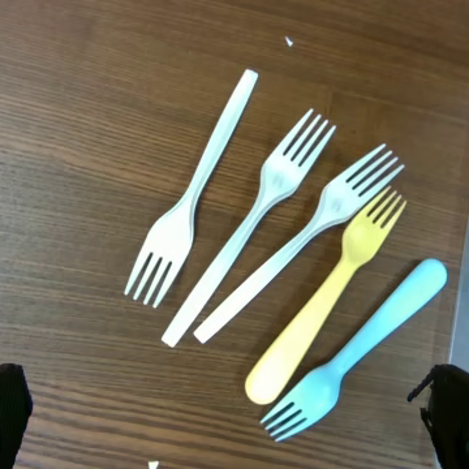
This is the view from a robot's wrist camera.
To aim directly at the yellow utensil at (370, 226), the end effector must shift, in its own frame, down.
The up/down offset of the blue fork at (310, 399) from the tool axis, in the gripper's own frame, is 12.4 centimeters down.
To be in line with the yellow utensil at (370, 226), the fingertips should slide 9.2 centimeters to the right.
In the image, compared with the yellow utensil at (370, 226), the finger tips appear lower.
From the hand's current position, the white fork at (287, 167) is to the right.
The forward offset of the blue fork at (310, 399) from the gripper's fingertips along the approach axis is 11.0 centimeters.
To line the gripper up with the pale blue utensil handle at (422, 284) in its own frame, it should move 12.6 centimeters to the right and 7.8 centimeters down.
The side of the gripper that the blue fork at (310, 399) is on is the right.
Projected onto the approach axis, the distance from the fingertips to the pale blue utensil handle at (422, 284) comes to 16.3 centimeters.
